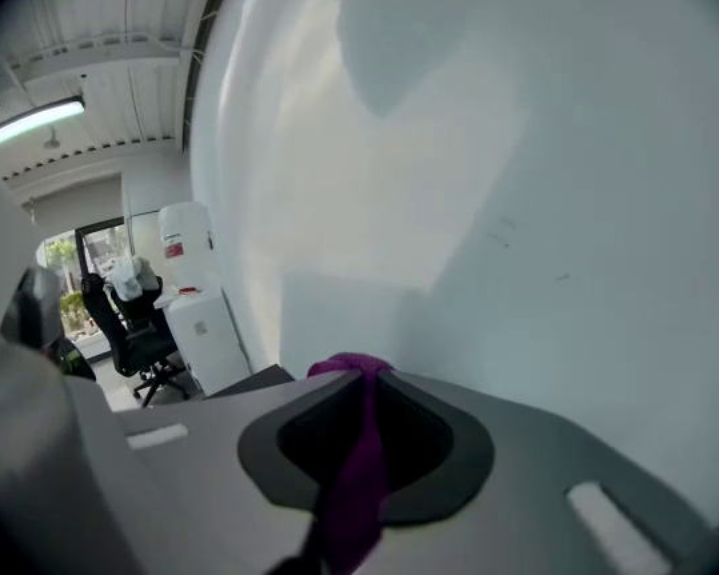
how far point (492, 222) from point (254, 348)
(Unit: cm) I get 88.2 cm.
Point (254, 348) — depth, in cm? Approximately 76.1 cm.
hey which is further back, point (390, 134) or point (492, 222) Point (390, 134) sits farther back.
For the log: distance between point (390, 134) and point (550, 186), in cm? About 9.4 cm.
